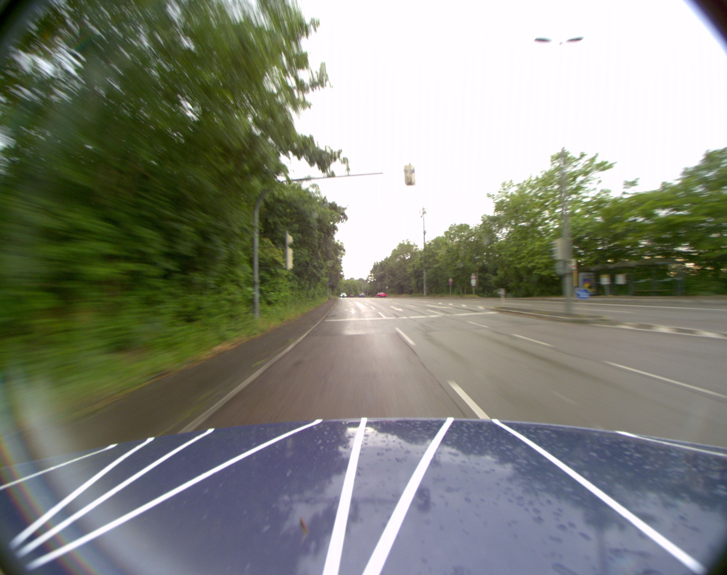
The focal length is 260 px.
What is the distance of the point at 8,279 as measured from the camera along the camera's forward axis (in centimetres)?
317

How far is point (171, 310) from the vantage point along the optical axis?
6.13 metres

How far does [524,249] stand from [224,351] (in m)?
36.1

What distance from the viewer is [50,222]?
3947 mm

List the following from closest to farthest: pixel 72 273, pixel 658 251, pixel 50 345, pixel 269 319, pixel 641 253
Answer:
pixel 50 345 < pixel 72 273 < pixel 269 319 < pixel 658 251 < pixel 641 253

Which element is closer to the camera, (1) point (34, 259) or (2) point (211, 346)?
(1) point (34, 259)

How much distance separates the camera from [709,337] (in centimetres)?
592

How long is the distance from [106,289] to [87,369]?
79.7 inches

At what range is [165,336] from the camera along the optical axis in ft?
18.1

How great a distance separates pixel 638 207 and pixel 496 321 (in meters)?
20.4

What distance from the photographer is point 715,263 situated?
1746 cm

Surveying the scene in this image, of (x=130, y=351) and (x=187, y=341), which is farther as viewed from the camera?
(x=187, y=341)

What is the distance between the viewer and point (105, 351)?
4.16m

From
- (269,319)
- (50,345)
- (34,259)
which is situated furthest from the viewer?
(269,319)

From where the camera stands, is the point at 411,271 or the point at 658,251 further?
the point at 411,271

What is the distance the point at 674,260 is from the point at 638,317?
14.6 m

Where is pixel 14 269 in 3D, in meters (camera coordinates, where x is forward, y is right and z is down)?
(3.42, -4.69, -0.28)

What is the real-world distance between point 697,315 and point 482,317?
285 inches

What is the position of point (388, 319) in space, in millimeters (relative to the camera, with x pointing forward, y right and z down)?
(11532, 1072, 1294)

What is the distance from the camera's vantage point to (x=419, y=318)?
11.6 meters

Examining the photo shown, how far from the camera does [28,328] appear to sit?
12.3ft

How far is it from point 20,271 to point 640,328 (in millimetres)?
13052

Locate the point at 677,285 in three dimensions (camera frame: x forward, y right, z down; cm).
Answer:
(1878, 2300, -37)
